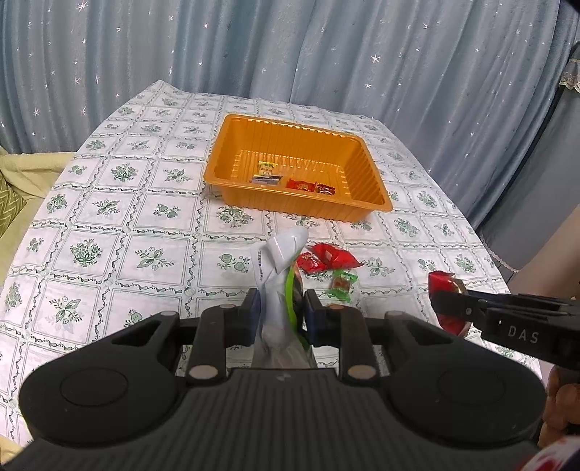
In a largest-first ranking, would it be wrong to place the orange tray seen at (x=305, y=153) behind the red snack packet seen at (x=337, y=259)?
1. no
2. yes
2. yes
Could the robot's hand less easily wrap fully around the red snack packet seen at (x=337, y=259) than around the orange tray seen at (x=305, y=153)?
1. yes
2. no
2. no
